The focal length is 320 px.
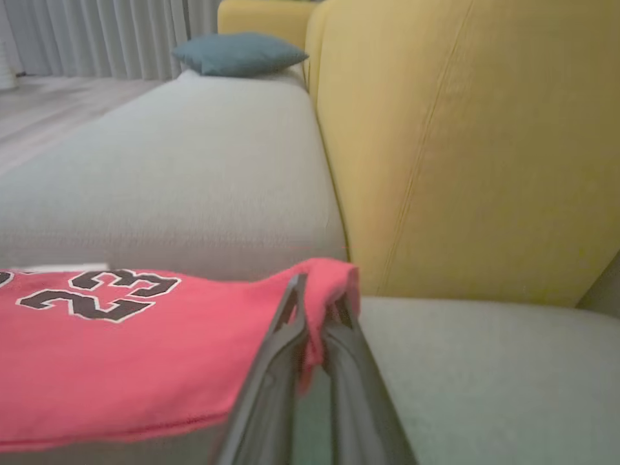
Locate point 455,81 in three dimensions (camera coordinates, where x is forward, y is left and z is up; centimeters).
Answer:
(27.3, -12.2, 12.6)

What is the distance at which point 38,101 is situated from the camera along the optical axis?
229.2 centimetres

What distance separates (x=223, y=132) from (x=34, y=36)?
3680 mm

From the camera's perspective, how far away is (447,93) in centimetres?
27.9

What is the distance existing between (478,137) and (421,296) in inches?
7.60

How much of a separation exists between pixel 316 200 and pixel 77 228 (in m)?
0.318

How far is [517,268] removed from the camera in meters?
0.363

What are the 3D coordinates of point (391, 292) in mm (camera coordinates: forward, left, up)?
(397, -102, -77)

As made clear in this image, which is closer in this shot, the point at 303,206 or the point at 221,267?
the point at 221,267

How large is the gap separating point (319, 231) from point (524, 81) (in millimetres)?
271

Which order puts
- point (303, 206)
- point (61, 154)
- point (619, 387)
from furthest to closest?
point (61, 154) > point (303, 206) > point (619, 387)

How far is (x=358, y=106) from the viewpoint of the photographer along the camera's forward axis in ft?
1.612

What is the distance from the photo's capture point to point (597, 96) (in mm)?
266

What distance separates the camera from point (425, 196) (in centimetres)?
32.4

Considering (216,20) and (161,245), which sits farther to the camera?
(216,20)

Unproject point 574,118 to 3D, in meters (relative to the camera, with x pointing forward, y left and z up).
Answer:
(0.275, -0.229, 0.099)

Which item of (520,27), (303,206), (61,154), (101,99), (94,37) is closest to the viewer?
(520,27)

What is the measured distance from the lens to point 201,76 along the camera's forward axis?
1.316 meters

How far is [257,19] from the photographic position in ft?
7.439

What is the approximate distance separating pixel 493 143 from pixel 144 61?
367.0cm

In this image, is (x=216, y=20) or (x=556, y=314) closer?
(x=556, y=314)

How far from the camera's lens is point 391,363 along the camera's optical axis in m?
0.214

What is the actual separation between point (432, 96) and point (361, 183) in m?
0.162
